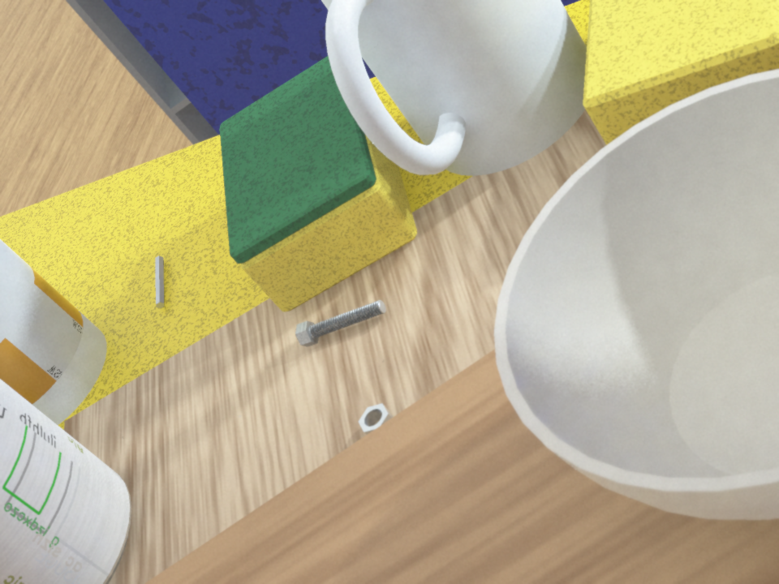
### From where this photo was taken, how far away is the spot at (149,145)? I need it in metres. Just the number.
2.603

### Between the mug at (459,78) and the spot at (530,452), which is further from where the shot was taken?
mug at (459,78)

### Could you tell me how far apart the mug at (459,78) and the bolt at (314,331) really are? I need it in metres. Just the number.
0.101

### Determine the distance from the sponge at (308,191) to the spot at (530,452). I need it in metres. Just the number.
0.144

### Estimate the real-world distance between the spot at (197,451) and the spot at (327,89). I need it in metres. Just the number.
0.147

### Where along the depth axis is the spot at (197,451), counting from the camera? I need it in metres. Just the number.
0.423

